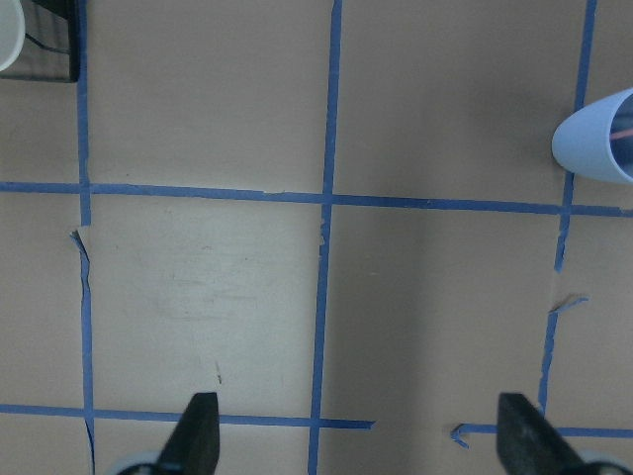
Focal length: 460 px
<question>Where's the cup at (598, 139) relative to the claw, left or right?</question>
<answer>Right</answer>
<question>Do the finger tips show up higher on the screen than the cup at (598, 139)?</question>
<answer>No</answer>
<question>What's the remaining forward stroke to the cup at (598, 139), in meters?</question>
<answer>Approx. 0.215 m</answer>
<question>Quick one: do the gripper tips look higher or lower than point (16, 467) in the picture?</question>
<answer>Higher</answer>
